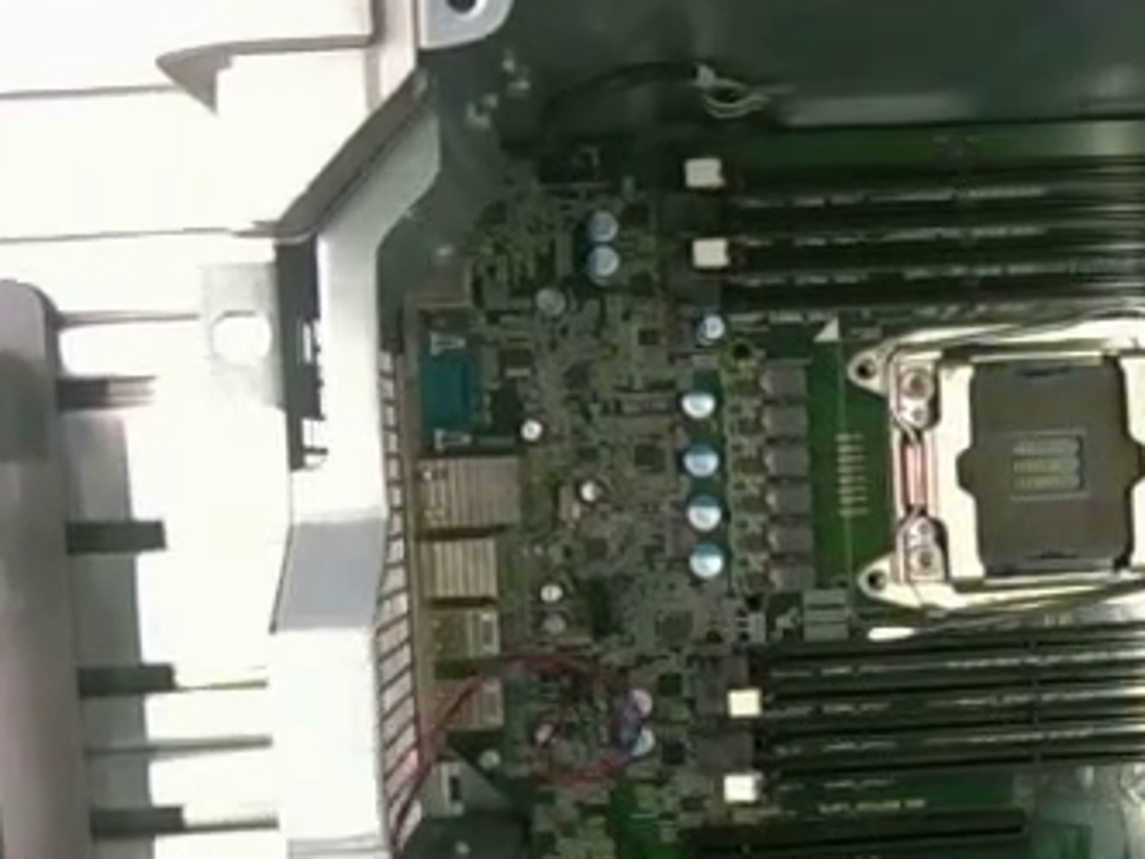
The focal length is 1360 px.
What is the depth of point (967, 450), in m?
0.358
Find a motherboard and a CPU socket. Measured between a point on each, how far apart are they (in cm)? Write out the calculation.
Motherboard: pixel (908, 505), depth ≈ 35.7 cm
CPU socket: pixel (1046, 477), depth ≈ 35.9 cm
Difference across the image ≈ 3.8 cm
Depth difference = 35.9 − 35.7 = 0.2 cm
Total distance = √(difference across the image² + depth difference²) = √(3.8² + 0.2²) = 3.8 cm
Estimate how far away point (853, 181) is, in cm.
35.5
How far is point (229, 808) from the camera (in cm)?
37.7
